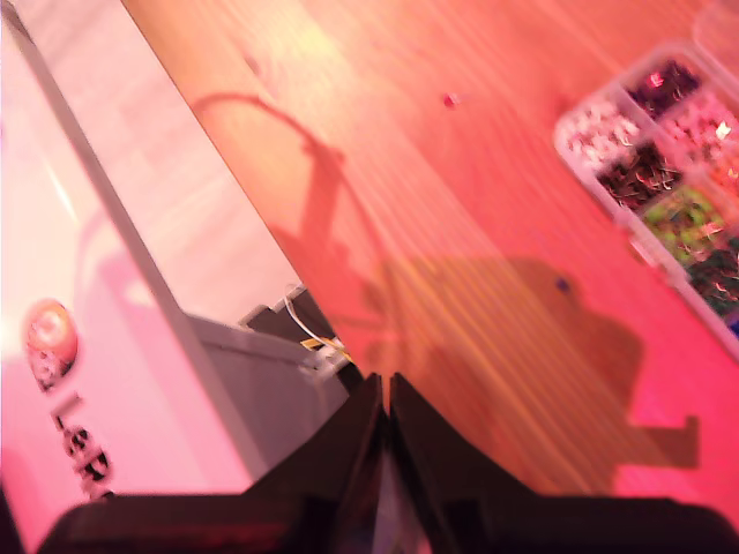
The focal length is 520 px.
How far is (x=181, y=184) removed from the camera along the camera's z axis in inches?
56.30

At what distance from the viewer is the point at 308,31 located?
0.29m

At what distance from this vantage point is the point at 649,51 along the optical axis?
0.23 meters

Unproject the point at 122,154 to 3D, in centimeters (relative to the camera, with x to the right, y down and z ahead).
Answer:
(-73.2, -36.2, 151.1)

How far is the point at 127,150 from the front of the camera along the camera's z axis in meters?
1.51

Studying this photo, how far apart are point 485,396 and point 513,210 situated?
8.5 cm

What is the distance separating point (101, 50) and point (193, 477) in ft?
5.71

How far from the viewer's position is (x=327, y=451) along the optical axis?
91 mm

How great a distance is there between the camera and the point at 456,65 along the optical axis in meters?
0.26

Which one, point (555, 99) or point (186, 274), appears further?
point (186, 274)

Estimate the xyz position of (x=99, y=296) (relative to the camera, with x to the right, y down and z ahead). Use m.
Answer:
(-0.147, 0.009, 0.279)

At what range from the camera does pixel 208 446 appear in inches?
9.95

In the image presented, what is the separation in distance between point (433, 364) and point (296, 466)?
157 mm

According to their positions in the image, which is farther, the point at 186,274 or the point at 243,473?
the point at 186,274

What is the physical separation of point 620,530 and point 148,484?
0.25 m

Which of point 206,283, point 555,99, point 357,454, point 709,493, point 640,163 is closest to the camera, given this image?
point 357,454

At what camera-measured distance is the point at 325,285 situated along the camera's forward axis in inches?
10.28

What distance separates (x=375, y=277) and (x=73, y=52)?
1823 mm

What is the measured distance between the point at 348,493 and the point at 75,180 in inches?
10.83

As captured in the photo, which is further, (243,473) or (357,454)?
(243,473)

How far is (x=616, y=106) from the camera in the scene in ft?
0.73

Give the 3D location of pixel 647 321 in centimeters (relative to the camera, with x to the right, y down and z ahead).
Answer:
(11.0, 1.7, 21.4)

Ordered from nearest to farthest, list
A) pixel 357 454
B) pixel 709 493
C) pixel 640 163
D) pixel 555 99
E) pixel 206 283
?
pixel 357 454
pixel 709 493
pixel 640 163
pixel 555 99
pixel 206 283
